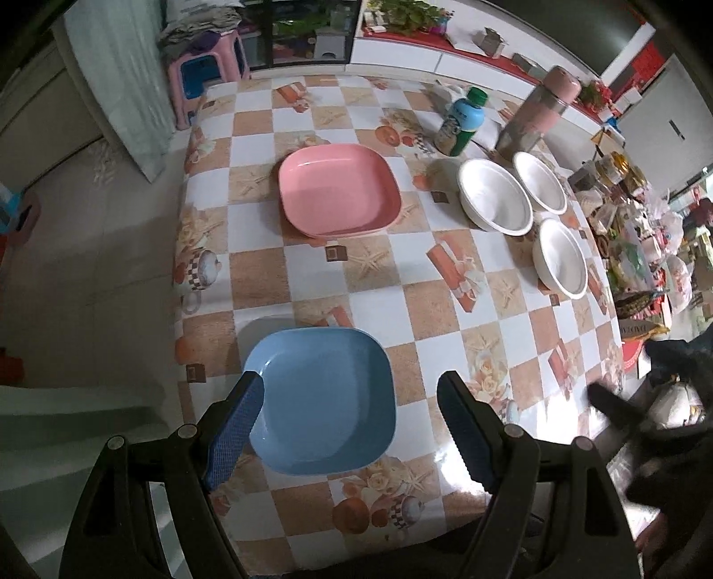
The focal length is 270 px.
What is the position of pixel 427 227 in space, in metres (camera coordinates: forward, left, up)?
(0.328, -0.098, 0.096)

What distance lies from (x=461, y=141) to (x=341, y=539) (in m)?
0.544

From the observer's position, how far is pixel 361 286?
0.971ft

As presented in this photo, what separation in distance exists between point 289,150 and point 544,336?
17.47 inches

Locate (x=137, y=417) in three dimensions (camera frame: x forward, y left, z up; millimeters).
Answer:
(575, 625, -334)

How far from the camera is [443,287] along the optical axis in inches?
12.23

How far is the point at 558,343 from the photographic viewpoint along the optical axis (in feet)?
1.057

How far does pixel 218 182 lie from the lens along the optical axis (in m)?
0.294

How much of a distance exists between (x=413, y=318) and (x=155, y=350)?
823 mm

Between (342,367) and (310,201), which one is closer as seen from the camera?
(342,367)

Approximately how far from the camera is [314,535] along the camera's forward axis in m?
0.217

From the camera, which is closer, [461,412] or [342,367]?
[461,412]

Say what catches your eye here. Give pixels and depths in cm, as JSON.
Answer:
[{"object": "green cap", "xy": [477, 95], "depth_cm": 25.6}, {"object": "tall pink flask", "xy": [539, 116], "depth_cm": 28.4}, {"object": "table", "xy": [446, 321], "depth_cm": 30.1}, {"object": "pink plate", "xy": [339, 196], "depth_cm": 31.9}, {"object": "blue plate", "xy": [322, 399], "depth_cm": 25.3}]

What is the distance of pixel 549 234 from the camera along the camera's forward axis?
0.339 m

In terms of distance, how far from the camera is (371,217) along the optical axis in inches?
12.49

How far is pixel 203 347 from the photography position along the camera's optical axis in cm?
24.7

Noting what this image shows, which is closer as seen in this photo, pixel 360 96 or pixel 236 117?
pixel 236 117

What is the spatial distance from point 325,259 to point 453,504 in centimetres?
33.1
